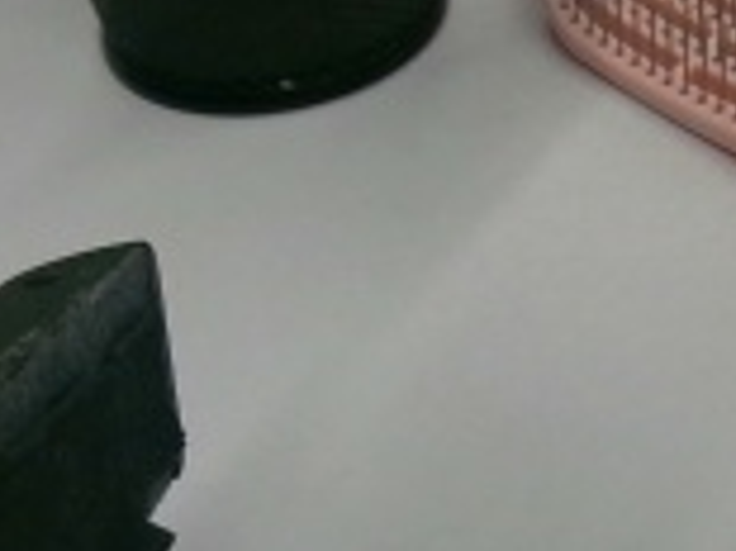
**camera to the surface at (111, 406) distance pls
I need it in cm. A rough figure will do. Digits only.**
9

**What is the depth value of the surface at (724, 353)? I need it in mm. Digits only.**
165

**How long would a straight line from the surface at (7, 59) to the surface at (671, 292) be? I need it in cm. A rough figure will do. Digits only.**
17

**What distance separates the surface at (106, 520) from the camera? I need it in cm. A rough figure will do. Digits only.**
9

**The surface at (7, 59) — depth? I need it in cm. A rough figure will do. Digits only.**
26

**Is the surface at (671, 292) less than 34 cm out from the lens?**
Yes.

